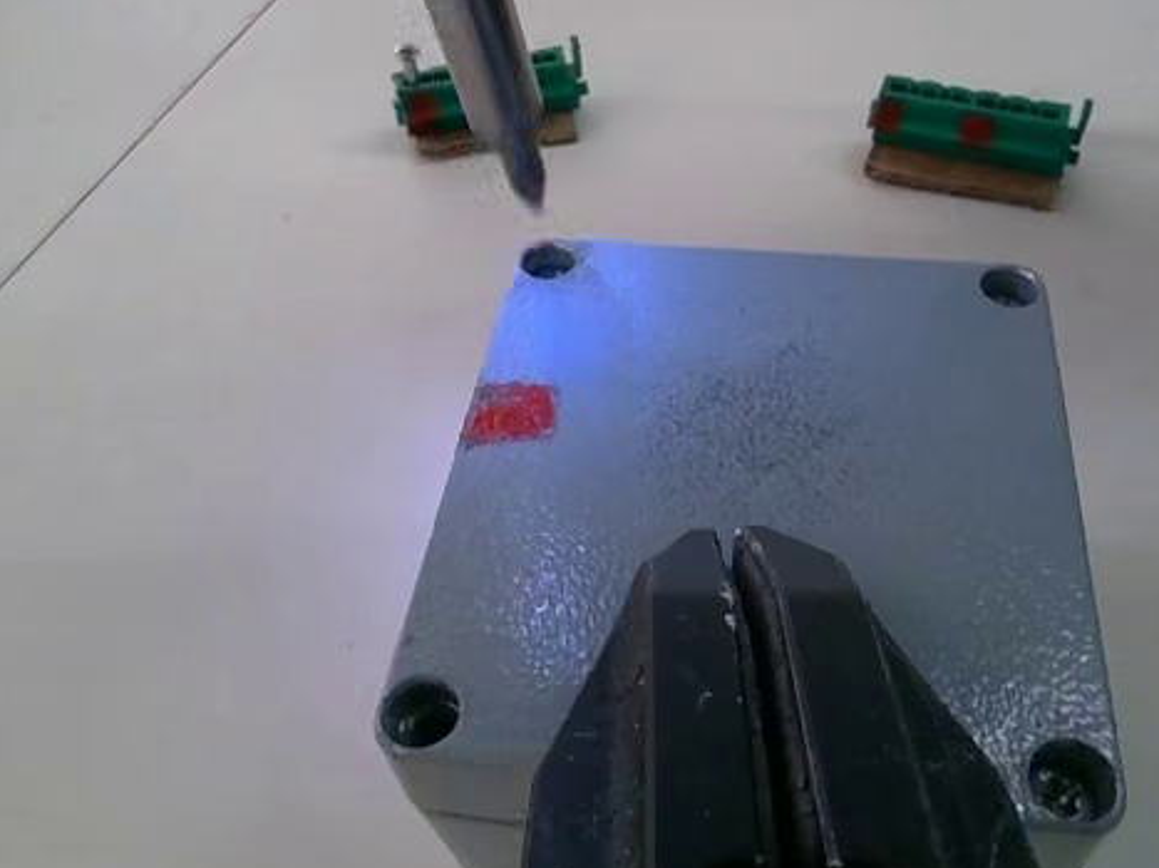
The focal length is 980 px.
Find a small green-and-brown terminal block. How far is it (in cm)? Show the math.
Position in the image: (956, 140)
Edges: (871, 130), (1078, 156)
Apparent size = √((1078 − 871)² + (156 − 130)²) = 209 px
Physical size ≈ 4.6 cm
Depth = focal length × physical size / apparent size = 980 × 4.6 / 209 = 21.6 cm
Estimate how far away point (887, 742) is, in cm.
6.5
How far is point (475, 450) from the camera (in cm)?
11.7
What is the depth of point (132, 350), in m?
0.202
